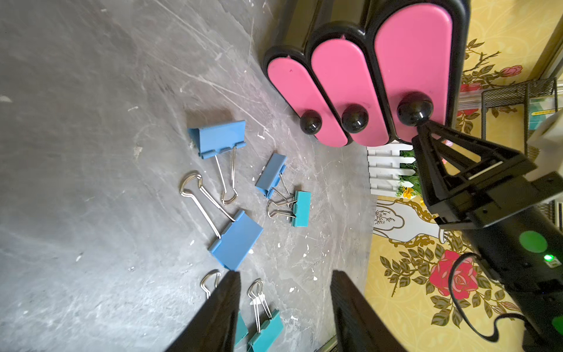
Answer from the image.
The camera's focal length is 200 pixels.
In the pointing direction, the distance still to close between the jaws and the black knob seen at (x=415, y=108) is 13 centimeters.
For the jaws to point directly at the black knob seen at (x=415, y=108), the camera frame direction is up.
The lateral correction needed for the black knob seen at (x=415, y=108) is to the right.
